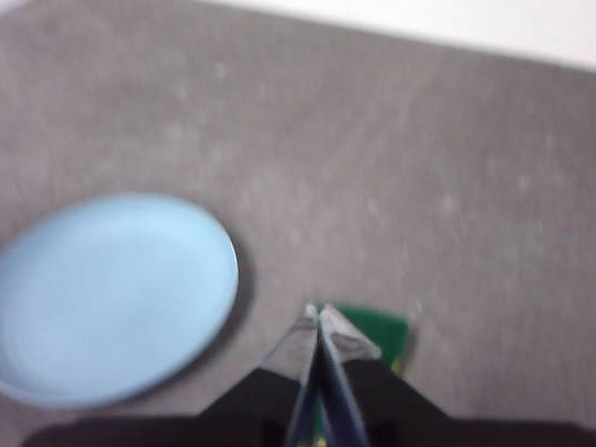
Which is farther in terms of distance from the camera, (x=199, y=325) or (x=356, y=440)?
(x=199, y=325)

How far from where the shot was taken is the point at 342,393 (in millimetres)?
90

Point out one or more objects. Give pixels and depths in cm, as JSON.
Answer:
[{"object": "cloth", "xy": [387, 335], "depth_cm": 34.9}, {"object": "plate", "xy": [103, 295], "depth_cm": 42.1}]

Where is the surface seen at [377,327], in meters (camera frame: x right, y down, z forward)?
(0.057, 0.075, 0.353)

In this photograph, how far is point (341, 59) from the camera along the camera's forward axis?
27.23 inches

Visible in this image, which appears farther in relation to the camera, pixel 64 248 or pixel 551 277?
pixel 64 248

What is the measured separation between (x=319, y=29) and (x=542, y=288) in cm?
52.5

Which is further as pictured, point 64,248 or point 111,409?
point 64,248

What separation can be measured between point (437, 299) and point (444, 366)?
6.1 centimetres

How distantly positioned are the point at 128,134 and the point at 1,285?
0.229m

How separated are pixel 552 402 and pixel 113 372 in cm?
31.7

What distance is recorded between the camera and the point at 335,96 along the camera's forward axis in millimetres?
627

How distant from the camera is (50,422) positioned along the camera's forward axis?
0.354m

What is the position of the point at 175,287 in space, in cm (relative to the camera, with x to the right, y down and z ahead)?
(-10.3, 5.4, 42.2)

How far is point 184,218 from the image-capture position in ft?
1.509

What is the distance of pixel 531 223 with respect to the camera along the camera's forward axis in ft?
1.524

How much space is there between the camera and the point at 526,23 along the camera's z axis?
25.67 inches

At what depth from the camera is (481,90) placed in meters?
0.627
